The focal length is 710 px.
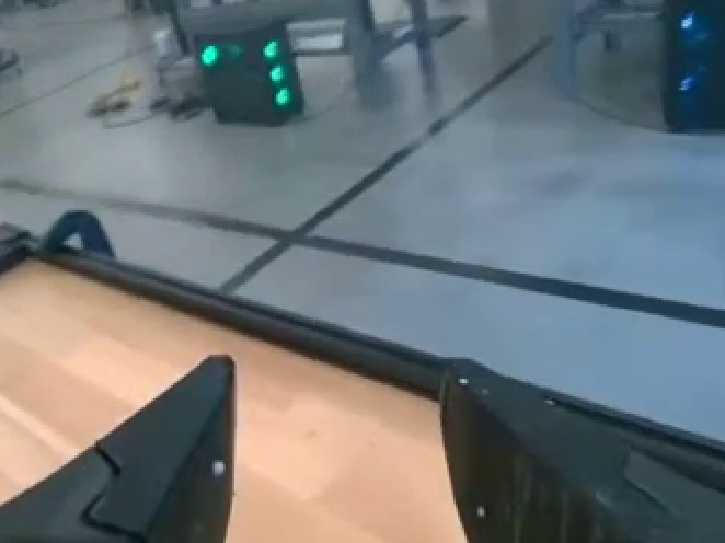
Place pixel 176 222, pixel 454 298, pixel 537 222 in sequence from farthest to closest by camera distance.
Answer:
1. pixel 176 222
2. pixel 537 222
3. pixel 454 298

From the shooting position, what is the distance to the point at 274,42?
3229mm

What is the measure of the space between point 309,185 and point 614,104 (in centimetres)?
124.4

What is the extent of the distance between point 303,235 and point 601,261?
97.1 cm

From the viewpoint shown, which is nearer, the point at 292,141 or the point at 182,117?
the point at 292,141

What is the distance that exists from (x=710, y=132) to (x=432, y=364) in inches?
97.40

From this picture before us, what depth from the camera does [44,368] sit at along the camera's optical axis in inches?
21.83

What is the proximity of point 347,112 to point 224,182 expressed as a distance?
0.785 metres

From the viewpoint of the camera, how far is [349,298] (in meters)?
2.108

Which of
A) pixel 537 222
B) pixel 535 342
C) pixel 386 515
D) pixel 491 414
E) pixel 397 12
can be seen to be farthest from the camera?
pixel 397 12

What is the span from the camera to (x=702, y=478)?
0.356 metres

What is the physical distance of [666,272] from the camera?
1.970 m

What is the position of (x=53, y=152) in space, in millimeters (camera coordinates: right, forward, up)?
(-1678, 3697, 649)

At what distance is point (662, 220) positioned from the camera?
2190 mm

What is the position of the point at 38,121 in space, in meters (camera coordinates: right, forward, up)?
(-1.900, 3.978, 0.880)

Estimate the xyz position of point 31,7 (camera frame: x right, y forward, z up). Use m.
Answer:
(-2.218, 4.550, 1.772)

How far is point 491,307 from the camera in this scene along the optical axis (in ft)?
6.405

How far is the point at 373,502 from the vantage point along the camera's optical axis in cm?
38.8

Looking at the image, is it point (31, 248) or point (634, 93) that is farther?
point (634, 93)

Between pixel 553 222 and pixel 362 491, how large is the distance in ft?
6.501

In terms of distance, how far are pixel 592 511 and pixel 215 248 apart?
2.528 m

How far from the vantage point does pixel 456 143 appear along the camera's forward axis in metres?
2.914

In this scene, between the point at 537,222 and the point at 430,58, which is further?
the point at 430,58
